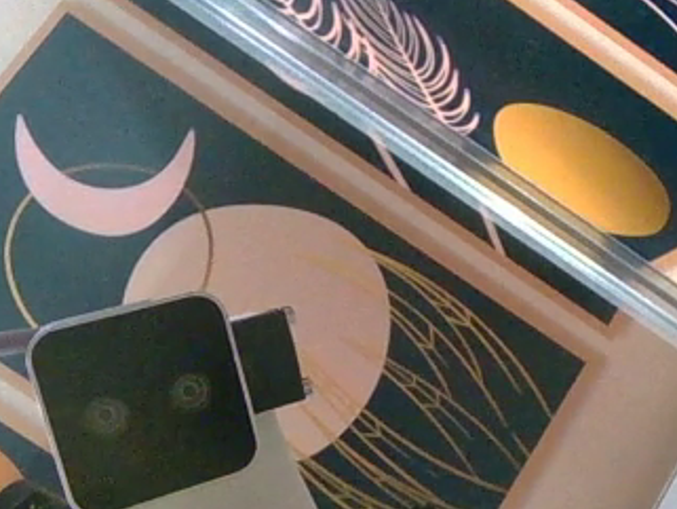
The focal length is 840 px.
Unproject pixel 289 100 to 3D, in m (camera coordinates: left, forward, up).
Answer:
(0.046, 0.848, 0.149)

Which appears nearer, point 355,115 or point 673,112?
point 673,112

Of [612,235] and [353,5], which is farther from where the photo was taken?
[612,235]

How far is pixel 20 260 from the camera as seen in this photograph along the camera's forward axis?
2.588 ft

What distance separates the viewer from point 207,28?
0.857 meters

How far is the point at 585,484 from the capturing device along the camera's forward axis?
0.780 m

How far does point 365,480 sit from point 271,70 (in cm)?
40.9

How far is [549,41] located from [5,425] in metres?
0.562

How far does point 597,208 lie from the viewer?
77.4 centimetres

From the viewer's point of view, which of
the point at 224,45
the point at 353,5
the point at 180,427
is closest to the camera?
the point at 180,427

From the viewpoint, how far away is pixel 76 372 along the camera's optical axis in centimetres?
17.9

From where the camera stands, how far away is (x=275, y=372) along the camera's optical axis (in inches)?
7.60

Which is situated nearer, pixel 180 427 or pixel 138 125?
pixel 180 427

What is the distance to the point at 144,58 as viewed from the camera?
33.28 inches

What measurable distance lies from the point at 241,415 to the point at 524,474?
0.647m

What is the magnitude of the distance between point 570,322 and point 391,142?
25.1cm

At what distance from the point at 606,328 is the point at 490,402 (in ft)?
0.466

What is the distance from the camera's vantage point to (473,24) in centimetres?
66.0

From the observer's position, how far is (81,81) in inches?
32.86

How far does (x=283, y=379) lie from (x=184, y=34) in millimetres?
716

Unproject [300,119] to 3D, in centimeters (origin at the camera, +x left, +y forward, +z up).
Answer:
(3.6, 84.5, 13.0)

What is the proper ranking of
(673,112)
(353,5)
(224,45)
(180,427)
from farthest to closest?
(224,45) > (353,5) > (673,112) > (180,427)

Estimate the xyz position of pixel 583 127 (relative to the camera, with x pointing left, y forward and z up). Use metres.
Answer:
(-0.200, 0.681, 0.102)
